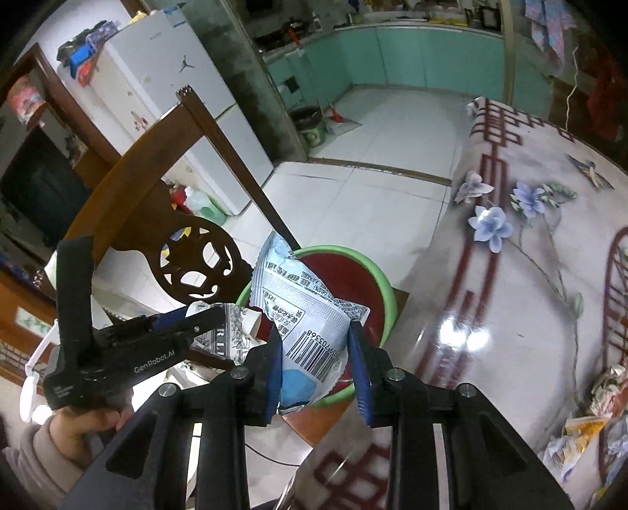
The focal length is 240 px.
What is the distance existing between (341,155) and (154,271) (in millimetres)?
1461

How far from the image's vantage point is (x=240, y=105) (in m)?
1.345

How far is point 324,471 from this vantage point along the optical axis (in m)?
0.164

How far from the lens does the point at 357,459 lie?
0.523 ft

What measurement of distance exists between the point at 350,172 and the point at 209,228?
119.0 centimetres

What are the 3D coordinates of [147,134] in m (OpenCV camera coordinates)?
(-0.263, -0.206, 0.271)

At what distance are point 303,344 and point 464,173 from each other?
0.324 metres

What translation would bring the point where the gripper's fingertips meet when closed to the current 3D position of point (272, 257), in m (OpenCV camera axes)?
(-0.025, -0.041, 0.007)

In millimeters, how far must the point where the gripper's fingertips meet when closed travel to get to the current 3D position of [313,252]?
265

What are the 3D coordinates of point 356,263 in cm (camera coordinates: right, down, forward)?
(5.9, -0.3, 34.4)

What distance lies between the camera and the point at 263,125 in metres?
1.464

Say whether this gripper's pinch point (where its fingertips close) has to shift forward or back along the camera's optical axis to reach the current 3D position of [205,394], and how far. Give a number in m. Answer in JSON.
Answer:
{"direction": "back", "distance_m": 0.064}

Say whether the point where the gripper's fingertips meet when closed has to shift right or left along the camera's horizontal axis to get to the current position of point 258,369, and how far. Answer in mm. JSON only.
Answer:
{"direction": "left", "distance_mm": 22}

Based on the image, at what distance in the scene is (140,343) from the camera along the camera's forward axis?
0.118 m

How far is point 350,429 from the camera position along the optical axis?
0.183 meters

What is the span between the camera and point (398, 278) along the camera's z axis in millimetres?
997

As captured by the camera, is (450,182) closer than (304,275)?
No

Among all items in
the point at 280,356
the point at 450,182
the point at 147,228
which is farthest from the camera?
the point at 450,182

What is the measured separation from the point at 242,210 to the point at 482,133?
1490 mm

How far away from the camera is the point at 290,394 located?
0.100 m

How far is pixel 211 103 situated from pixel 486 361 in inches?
60.05

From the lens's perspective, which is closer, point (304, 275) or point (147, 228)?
point (304, 275)

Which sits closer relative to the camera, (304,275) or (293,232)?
(304,275)

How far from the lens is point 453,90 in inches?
61.29

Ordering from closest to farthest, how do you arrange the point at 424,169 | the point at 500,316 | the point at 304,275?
1. the point at 304,275
2. the point at 500,316
3. the point at 424,169

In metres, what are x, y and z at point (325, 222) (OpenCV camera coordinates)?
(0.056, -0.226, 1.272)

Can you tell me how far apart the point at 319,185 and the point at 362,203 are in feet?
1.066
